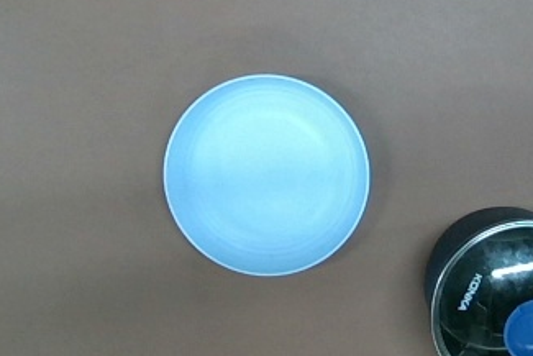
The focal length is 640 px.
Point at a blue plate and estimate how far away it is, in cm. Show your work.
Pixel: (264, 158)
Endpoints: (164, 174), (369, 174)
Size in the image = 369 − 164 = 205 px
Physical size ≈ 20.0 cm
Depth = focal length × physical size / size in the image = 640 × 20.0 / 205 = 62.4 cm
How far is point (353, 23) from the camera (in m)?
0.62
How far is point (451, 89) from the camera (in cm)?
63.0
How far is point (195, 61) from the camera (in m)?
0.63
